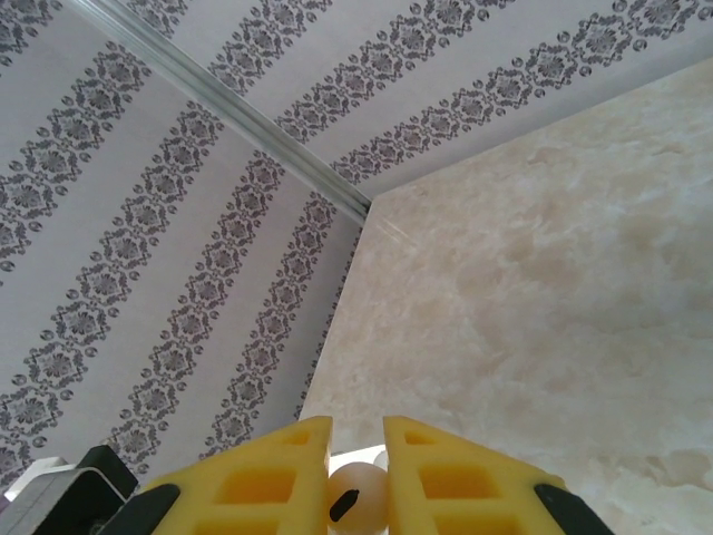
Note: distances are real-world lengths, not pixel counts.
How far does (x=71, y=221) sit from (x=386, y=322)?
466 mm

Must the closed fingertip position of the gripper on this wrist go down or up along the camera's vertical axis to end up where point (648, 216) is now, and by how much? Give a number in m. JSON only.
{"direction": "up", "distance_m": 0.090}

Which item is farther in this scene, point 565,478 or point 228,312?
point 228,312

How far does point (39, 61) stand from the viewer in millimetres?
605

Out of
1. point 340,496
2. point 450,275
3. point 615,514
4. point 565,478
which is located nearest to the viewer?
point 340,496

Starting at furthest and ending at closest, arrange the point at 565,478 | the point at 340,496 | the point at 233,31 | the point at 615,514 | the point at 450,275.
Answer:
1. the point at 233,31
2. the point at 450,275
3. the point at 565,478
4. the point at 615,514
5. the point at 340,496

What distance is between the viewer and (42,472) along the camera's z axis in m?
0.165

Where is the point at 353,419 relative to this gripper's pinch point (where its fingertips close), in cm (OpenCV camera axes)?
(-0.5, 16.9, 51.3)

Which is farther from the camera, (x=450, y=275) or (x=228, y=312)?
(x=228, y=312)

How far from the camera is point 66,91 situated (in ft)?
2.035

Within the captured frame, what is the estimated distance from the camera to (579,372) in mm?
405

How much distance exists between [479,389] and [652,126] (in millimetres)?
345

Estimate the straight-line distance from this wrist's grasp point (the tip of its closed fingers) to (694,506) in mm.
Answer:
338

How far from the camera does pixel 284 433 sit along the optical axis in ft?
0.267

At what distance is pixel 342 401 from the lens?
0.644 metres

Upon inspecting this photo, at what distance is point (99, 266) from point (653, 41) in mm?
749

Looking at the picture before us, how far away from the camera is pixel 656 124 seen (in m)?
0.473

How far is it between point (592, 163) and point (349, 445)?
46.7cm

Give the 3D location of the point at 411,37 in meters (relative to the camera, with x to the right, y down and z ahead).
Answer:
(0.072, -0.307, 0.570)

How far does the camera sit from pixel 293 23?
1.985 feet

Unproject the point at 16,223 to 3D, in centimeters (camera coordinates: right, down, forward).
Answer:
(-44.2, -6.3, 56.2)

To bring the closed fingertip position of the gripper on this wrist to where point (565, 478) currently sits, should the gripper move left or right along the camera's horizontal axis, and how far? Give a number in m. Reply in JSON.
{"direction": "right", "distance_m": 0.177}

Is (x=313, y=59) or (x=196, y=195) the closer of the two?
(x=313, y=59)

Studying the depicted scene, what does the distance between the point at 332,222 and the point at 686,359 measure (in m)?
0.654

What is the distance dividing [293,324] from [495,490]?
0.750m

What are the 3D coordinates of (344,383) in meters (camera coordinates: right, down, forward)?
(-0.018, 0.168, 0.660)

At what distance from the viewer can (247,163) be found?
0.791 meters
